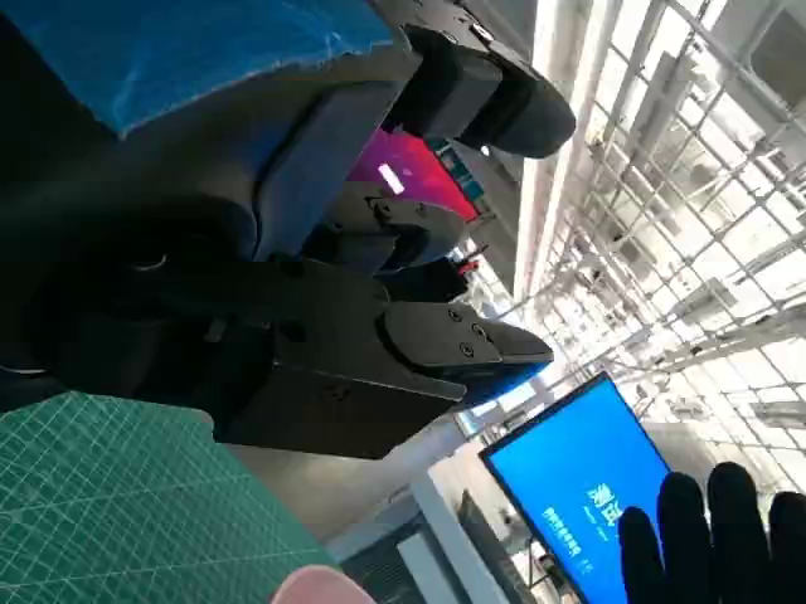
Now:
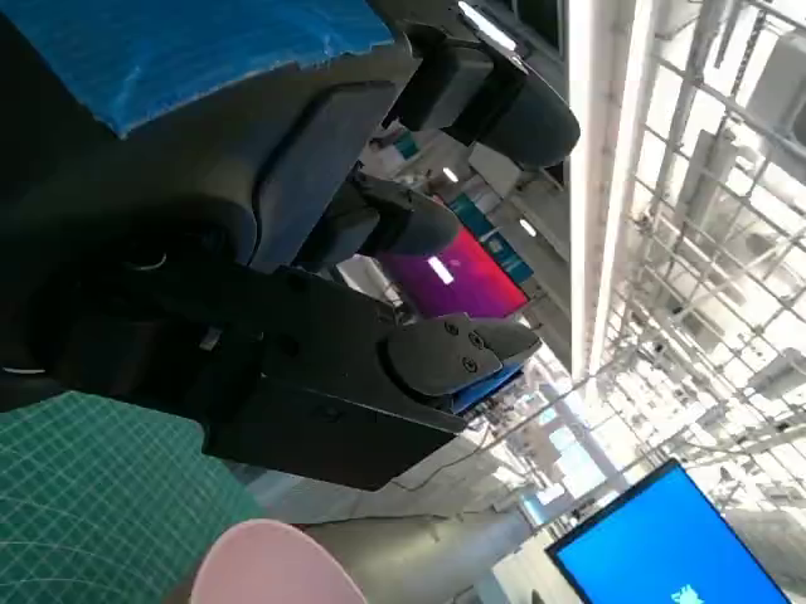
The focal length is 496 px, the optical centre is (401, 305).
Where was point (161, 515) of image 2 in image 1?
[61, 406]
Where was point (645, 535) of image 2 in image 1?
[570, 440]
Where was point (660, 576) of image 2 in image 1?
[579, 476]
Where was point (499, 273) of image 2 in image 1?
[452, 188]
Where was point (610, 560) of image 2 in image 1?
[536, 462]
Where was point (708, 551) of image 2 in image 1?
[624, 454]
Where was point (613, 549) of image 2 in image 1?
[540, 452]
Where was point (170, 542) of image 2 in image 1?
[72, 435]
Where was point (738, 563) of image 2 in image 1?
[648, 464]
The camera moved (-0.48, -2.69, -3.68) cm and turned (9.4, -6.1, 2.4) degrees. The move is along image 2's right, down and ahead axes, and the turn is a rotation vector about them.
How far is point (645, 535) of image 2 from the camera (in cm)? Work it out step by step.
Match in image 1: (570, 440)
Lens distortion: small
Without the rotation = (570, 440) rotated by (-9.4, 6.1, -2.4) degrees = (652, 532)
Shift in x = 652 - 645 = 7 px, too small to triangulate
Depth: about 106.4 cm
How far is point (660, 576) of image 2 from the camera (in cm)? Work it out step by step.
Match in image 1: (579, 476)
Lens distortion: small
Without the rotation = (579, 476) rotated by (-9.4, 6.1, -2.4) degrees = (668, 575)
Shift in x = 668 - 660 = 8 px, too small to triangulate
Depth: about 104.5 cm
